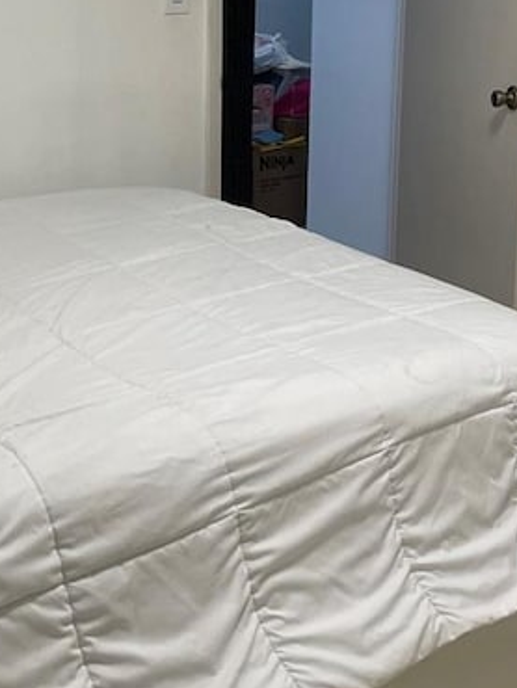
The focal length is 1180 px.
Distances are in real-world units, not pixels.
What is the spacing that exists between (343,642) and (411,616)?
0.13 m

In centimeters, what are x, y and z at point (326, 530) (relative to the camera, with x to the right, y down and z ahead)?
(9, 26, 177)

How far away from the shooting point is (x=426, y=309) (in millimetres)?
2180

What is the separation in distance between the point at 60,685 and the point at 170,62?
6.76ft

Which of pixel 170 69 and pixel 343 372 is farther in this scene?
pixel 170 69

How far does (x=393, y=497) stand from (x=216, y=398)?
309mm

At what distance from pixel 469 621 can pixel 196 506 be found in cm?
50

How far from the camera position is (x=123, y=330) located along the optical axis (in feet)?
6.73

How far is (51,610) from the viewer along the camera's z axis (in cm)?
153

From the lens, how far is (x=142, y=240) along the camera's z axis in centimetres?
258

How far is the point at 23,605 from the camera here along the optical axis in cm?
151

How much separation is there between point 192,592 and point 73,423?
28 cm

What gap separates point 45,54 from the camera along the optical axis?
2.99 metres

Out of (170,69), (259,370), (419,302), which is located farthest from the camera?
(170,69)

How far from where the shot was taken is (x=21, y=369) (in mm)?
1878

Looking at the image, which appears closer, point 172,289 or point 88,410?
point 88,410

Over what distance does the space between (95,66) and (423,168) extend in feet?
3.69

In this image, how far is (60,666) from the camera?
1537 millimetres

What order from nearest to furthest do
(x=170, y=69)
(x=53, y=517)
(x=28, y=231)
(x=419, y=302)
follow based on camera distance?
(x=53, y=517) → (x=419, y=302) → (x=28, y=231) → (x=170, y=69)

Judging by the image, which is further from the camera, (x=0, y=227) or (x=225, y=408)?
(x=0, y=227)

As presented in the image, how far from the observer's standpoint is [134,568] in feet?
5.25

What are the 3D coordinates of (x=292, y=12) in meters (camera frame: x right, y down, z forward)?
(0.16, -1.49, 5.20)

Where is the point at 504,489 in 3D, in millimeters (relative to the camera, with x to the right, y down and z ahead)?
(387, 225, 1974)
